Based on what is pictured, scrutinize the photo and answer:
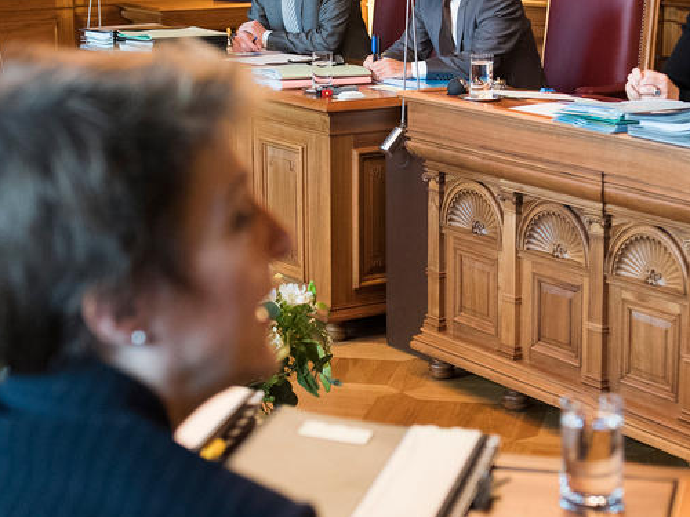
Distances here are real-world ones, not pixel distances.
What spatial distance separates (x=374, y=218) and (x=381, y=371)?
0.49m

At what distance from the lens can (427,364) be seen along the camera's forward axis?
4280mm

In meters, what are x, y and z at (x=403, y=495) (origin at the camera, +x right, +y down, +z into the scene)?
(0.06, 0.24, 1.48)

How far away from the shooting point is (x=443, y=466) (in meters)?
1.54

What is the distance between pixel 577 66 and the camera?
4807mm

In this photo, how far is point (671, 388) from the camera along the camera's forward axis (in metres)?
3.39

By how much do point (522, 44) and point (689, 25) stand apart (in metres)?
0.72

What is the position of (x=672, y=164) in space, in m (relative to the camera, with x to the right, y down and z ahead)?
(0.72, -0.21, 3.26)

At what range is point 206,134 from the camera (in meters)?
0.99

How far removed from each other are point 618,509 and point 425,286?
2.65m

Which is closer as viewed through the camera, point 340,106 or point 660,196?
point 660,196

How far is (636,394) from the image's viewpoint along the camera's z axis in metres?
3.48

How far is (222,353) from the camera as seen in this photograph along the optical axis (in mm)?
1064

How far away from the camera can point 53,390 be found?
3.29 ft

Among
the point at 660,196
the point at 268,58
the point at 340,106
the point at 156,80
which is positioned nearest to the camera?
the point at 156,80

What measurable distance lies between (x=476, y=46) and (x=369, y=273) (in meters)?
0.81

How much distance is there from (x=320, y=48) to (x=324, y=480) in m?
3.97

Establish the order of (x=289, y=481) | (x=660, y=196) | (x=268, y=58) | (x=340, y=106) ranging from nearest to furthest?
(x=289, y=481) < (x=660, y=196) < (x=340, y=106) < (x=268, y=58)

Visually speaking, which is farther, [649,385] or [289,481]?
[649,385]

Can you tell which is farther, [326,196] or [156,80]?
[326,196]

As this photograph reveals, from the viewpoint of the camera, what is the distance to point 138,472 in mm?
927

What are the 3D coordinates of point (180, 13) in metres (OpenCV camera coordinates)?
(-0.80, -1.19, 7.19)

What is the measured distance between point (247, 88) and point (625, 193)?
243cm
